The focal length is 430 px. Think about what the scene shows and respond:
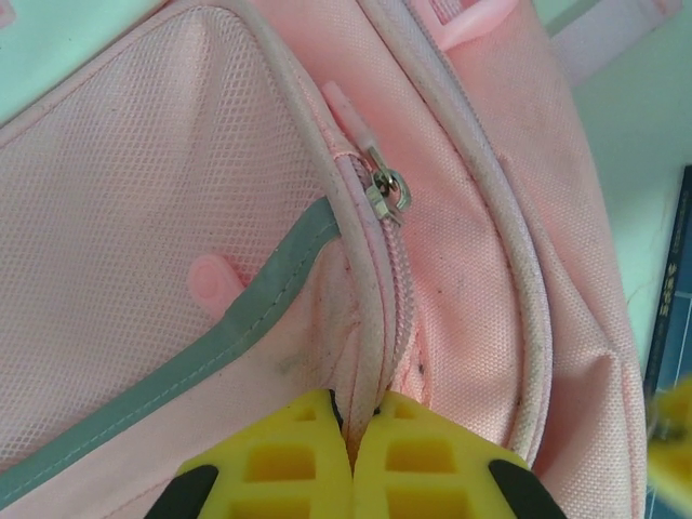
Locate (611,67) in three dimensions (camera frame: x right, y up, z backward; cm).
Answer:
(13.4, 9.7, -21.2)

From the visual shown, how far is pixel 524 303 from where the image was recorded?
0.310ft

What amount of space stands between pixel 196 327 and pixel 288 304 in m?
0.03

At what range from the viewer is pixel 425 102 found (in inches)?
4.02

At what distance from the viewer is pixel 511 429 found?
9.5 centimetres

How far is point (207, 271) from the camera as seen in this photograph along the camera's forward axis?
0.12 m

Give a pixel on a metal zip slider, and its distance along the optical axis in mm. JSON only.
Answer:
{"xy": [386, 195], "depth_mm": 90}

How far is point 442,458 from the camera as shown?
69 millimetres

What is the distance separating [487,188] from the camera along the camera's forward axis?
0.10m

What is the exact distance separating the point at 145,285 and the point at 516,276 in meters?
0.11

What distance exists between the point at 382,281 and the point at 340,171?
25mm

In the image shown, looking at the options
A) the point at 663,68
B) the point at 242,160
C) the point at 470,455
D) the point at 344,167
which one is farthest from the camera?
the point at 663,68

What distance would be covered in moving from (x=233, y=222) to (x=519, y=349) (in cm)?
8.2

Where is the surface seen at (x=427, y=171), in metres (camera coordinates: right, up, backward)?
(0.019, 0.021, -0.101)

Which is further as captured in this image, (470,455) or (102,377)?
(102,377)

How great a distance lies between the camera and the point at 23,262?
14.1 cm

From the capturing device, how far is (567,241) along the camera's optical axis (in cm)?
10.8

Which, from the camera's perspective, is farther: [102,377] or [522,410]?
[102,377]
